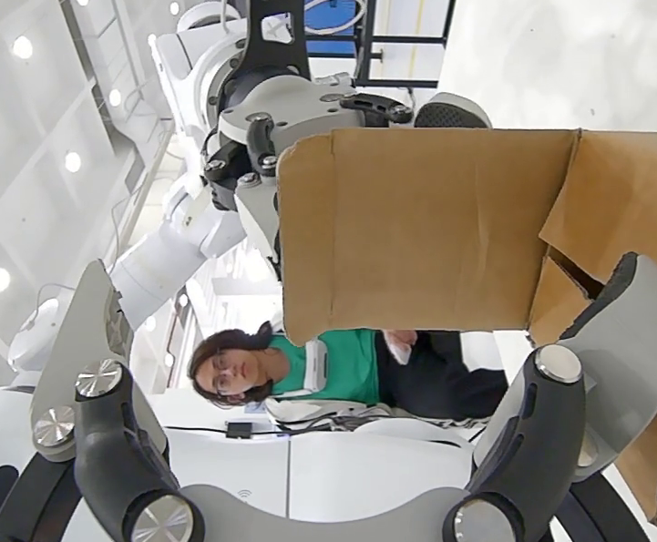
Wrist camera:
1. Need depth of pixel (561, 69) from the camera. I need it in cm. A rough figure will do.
I'd estimate 28 cm.
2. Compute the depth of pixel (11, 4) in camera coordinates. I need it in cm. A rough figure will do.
Depth: 338 cm.
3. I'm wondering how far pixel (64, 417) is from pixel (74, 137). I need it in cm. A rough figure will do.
It comes to 498 cm.
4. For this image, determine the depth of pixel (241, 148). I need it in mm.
Roughly 207 mm.
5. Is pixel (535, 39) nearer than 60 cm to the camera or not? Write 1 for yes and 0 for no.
1
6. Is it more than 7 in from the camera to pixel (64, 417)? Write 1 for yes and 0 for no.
0
